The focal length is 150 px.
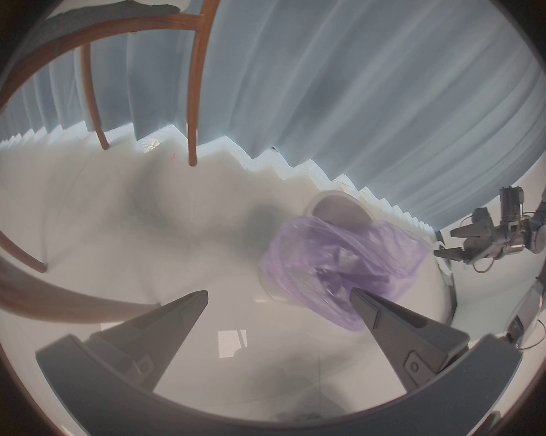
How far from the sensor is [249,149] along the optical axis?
47.0cm

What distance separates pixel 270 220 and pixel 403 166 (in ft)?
2.371

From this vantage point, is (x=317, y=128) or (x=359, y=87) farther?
(x=317, y=128)

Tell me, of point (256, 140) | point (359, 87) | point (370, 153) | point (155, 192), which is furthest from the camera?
point (370, 153)

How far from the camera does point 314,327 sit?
0.380 meters

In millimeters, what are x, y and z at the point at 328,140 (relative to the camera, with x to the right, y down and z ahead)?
(220, -307, 537)

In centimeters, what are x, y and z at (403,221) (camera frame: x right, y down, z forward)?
(99.8, 3.0, 94.0)

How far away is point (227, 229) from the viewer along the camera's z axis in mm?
408

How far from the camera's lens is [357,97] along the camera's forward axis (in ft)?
1.176

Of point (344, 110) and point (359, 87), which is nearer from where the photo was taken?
point (359, 87)

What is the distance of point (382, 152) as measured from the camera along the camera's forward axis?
540 mm

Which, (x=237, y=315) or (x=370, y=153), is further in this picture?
(x=370, y=153)

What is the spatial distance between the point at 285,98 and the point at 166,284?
0.548m

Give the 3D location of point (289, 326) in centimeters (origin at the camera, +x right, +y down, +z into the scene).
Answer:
(4.4, 29.4, 35.7)

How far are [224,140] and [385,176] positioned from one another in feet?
2.621

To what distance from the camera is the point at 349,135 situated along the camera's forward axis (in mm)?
482

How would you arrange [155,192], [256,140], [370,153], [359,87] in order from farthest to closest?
[370,153]
[256,140]
[155,192]
[359,87]

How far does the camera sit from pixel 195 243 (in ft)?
1.166

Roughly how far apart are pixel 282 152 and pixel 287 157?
1.14 inches

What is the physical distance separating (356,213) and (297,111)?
14.53 inches

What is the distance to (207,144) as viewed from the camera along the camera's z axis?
506 millimetres

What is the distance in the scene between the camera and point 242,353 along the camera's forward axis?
282 mm

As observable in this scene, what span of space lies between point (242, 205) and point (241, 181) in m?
0.095
